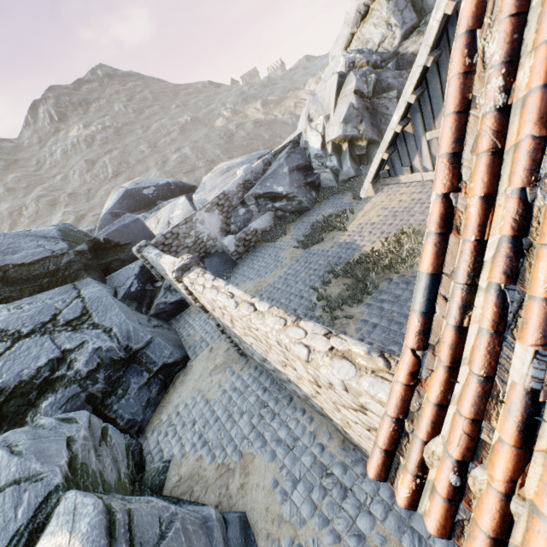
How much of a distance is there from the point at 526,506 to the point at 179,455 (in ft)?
22.5

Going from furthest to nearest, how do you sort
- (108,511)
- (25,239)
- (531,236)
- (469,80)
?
(25,239)
(108,511)
(469,80)
(531,236)

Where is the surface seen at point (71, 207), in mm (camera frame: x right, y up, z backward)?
(-33281, 10906, -45031)

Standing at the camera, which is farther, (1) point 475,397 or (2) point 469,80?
(2) point 469,80

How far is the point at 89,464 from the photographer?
15.9 ft

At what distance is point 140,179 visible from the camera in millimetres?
21484

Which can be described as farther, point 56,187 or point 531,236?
point 56,187

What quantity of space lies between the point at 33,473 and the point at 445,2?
7.86 m

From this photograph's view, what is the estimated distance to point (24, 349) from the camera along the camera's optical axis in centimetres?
739

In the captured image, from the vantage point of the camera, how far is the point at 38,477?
4047 mm

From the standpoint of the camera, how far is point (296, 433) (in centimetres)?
535

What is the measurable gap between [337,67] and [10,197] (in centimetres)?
6800

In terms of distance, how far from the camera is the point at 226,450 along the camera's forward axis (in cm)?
581

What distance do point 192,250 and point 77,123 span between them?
92.2 m

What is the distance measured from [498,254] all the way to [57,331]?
10098 millimetres

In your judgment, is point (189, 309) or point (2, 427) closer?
point (2, 427)

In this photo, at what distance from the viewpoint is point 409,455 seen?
1.59 metres

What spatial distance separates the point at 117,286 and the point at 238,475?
9.31m

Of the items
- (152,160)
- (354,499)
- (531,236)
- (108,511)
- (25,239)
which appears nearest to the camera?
(531,236)

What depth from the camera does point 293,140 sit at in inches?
615

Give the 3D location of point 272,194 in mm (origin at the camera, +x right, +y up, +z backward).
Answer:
(-64, 3963, -13711)

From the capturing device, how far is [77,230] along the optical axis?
1554 centimetres

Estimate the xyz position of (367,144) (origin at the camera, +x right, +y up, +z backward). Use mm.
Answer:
(4542, 6243, -13273)
